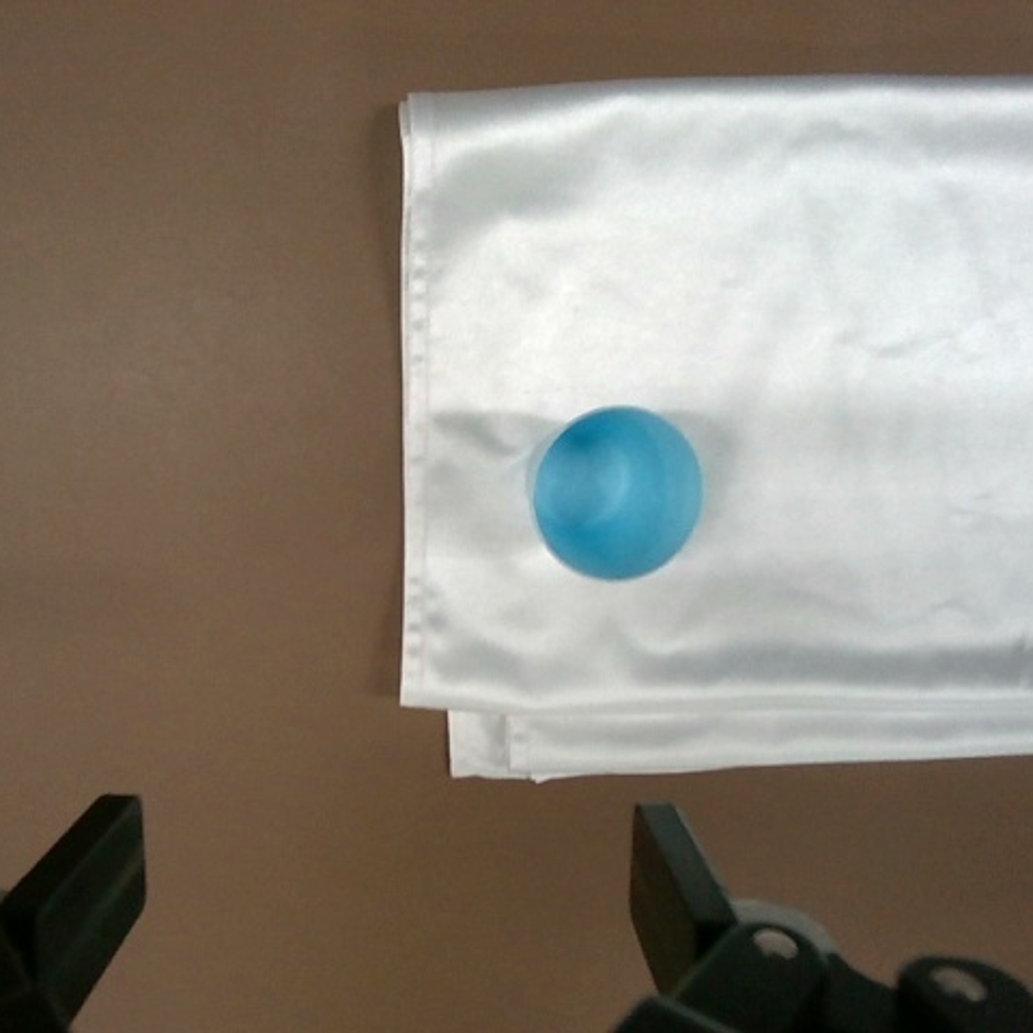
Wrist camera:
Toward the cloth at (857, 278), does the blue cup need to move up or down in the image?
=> up
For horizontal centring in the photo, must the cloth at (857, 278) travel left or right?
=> left
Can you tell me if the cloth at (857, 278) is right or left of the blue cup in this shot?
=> right
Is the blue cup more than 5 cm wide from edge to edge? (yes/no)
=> yes
